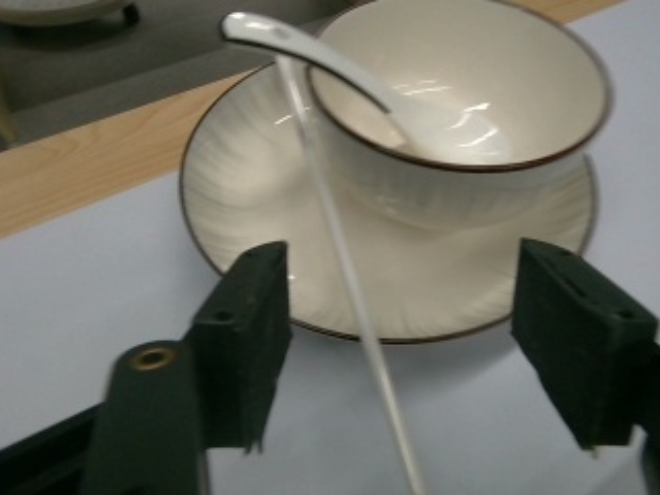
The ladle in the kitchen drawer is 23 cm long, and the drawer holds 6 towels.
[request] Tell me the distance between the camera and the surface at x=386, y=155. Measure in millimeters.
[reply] ~136 mm
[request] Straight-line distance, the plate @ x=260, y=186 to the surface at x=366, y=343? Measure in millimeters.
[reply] ~104 mm
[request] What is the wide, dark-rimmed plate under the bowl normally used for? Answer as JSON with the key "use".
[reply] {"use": "serving food"}
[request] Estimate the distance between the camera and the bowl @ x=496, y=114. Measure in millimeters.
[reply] ~201 mm
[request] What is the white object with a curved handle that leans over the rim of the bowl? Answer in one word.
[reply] Spoon
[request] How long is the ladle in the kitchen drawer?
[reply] The ladle is 23 cm long.
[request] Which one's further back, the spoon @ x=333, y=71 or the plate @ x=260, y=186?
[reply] The plate
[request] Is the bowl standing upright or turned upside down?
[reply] The bowl is standing upright.
